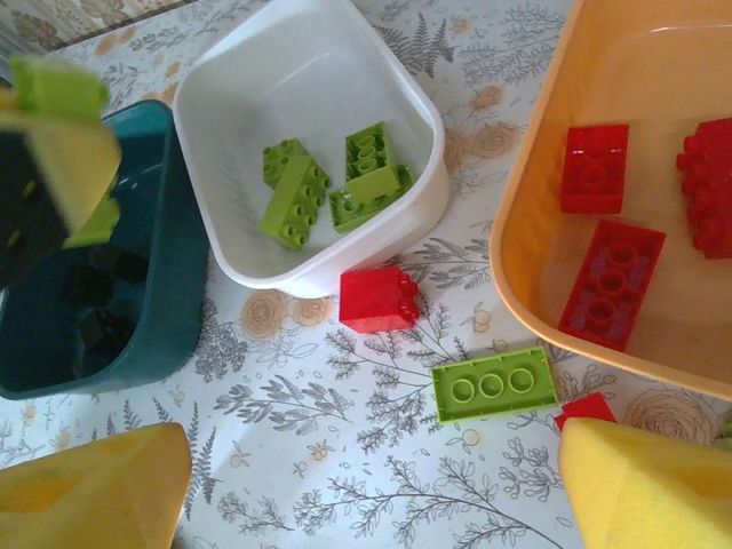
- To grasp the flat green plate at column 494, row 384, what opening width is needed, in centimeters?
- 3.0 cm
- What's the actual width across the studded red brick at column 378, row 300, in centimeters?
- 5.0 cm
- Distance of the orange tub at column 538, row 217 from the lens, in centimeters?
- 25.2 cm
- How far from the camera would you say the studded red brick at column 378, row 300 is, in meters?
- 0.268 m
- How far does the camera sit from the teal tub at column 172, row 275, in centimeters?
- 32.1 cm
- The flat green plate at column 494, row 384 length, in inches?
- 2.5 in
